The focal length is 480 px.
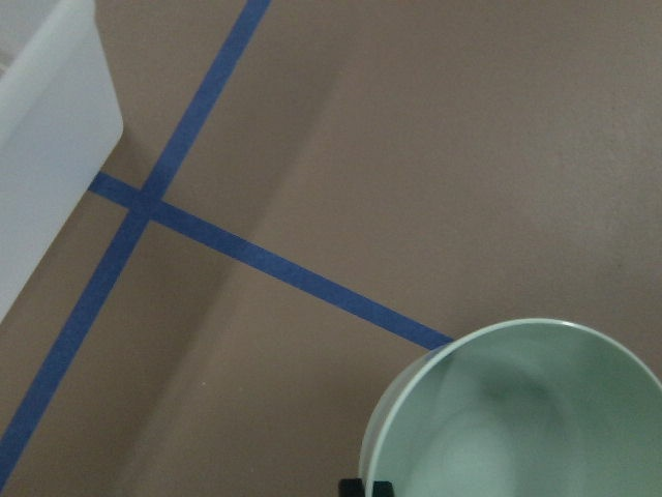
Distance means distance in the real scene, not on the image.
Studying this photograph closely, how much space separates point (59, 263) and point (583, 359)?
0.726ft

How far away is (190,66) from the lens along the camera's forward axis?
0.226 m

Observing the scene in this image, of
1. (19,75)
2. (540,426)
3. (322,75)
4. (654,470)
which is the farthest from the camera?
(322,75)

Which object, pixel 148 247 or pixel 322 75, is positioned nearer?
pixel 148 247

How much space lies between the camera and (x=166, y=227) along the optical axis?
8.46 inches

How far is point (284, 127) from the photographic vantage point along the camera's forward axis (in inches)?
9.11

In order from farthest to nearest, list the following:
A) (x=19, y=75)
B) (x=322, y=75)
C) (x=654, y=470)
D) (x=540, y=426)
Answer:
(x=322, y=75) > (x=540, y=426) > (x=654, y=470) > (x=19, y=75)

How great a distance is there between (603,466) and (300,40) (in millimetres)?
235

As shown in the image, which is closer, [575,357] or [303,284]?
[575,357]

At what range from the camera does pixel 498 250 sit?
0.811 feet

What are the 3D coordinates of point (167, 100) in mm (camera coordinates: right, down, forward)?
(-76, -69, 222)

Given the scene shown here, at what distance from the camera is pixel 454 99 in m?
0.252

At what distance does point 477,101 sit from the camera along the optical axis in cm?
25.4

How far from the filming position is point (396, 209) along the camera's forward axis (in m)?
0.238

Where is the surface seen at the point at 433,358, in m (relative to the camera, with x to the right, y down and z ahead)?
(0.036, 0.038, 0.170)

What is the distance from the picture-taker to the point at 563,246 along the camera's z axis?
0.255m

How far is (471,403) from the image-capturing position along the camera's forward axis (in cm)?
21.2

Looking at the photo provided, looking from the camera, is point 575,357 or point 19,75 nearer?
point 19,75

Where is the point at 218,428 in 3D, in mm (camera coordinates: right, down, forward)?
(-49, 77, 209)

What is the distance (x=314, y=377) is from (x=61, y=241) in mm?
125

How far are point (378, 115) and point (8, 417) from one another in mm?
211

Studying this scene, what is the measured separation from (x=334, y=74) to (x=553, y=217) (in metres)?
0.137
